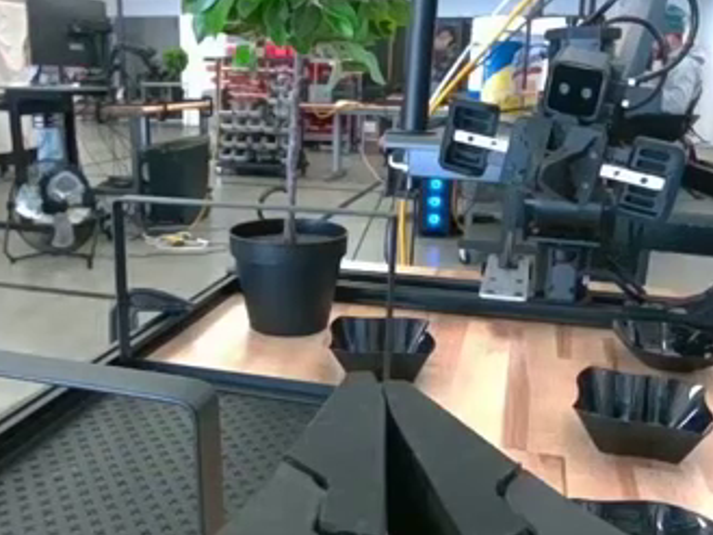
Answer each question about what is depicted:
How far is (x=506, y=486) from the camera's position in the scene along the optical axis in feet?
0.234

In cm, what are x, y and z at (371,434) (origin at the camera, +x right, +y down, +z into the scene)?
(0.2, 2.0, 8.3)

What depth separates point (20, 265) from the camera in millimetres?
2888

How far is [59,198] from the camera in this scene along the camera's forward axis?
11.141 ft

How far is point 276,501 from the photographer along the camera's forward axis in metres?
0.067

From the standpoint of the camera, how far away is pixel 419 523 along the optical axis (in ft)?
0.261

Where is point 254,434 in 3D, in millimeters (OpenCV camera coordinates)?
(-69, 113, 471)

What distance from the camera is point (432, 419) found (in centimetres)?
8.9

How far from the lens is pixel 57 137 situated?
340.0cm

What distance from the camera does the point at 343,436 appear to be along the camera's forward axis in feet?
0.273

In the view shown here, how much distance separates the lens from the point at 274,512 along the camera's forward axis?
0.064 meters

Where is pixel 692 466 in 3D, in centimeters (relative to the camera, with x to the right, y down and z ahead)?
(23.7, 14.1, 50.1)
